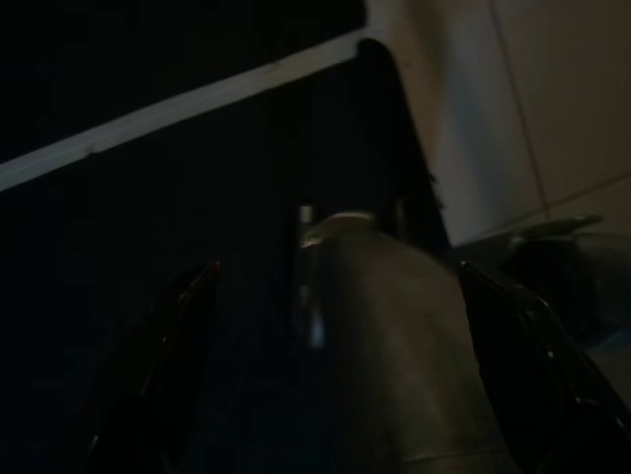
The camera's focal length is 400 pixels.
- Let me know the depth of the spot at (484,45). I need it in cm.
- 57.6 centimetres.
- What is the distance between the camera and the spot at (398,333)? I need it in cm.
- 12.4 centimetres.
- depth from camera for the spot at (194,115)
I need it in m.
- 0.513 metres.
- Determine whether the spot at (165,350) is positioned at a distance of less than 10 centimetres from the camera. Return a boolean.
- True
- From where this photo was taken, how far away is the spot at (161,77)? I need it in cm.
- 49.2 centimetres.
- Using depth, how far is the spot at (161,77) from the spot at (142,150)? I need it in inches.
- 3.7 inches.
